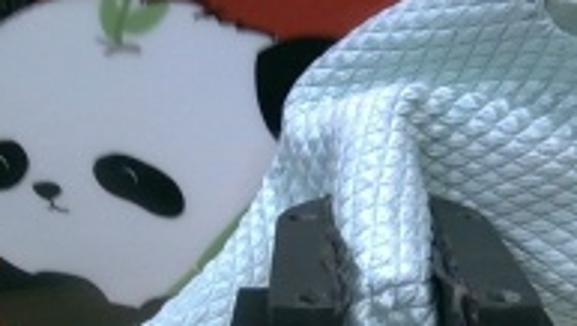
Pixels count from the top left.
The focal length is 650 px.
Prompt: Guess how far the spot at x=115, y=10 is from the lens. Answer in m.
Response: 0.126

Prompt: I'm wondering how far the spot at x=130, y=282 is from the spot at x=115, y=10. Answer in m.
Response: 0.068

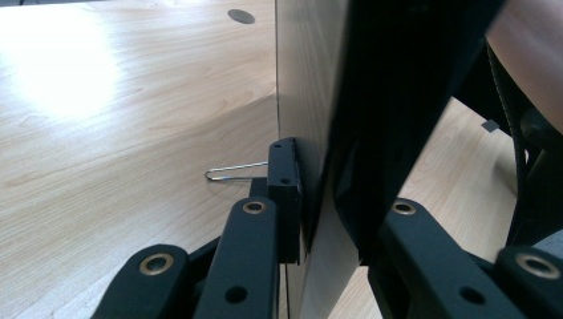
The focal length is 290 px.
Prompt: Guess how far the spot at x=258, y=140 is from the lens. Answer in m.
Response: 0.327

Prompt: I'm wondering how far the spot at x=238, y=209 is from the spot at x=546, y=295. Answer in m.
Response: 0.064

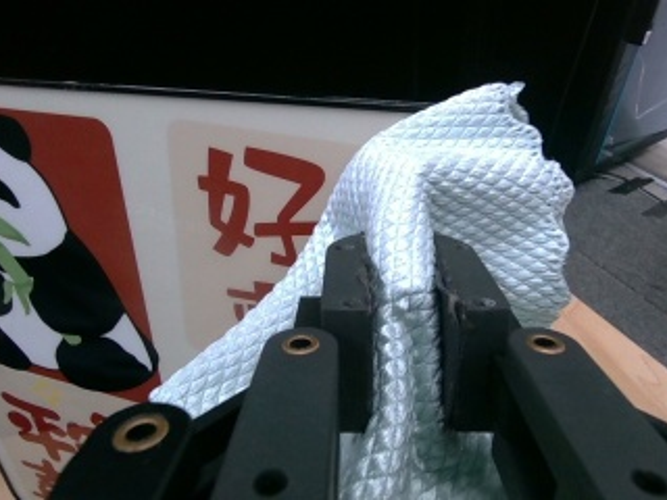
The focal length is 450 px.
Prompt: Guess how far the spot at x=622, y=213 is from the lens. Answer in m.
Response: 1.403

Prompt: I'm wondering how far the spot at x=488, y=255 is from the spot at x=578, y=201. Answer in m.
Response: 1.575

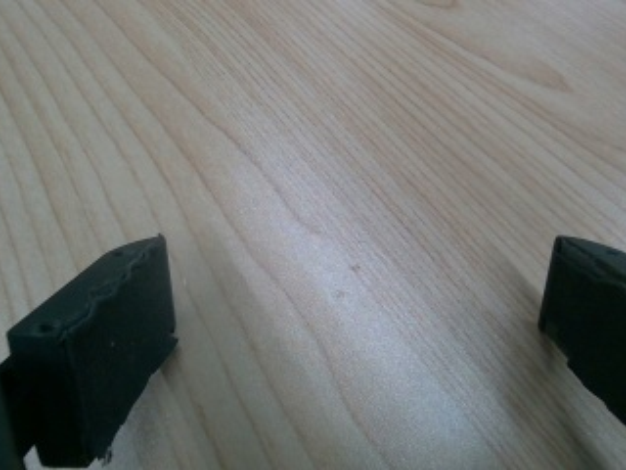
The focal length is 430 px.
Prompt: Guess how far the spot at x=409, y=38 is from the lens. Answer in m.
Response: 0.143

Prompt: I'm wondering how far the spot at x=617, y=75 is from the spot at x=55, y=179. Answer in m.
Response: 0.174

